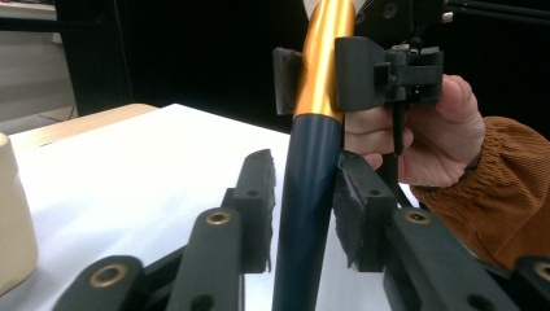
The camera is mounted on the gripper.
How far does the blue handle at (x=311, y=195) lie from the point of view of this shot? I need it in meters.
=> 0.082 meters
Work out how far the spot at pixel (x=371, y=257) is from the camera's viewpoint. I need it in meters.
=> 0.071 meters
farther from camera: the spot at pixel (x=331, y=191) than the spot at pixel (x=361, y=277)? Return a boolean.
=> False
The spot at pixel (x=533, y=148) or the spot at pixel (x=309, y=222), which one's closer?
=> The spot at pixel (x=309, y=222)
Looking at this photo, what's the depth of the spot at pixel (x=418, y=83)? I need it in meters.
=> 0.121 meters
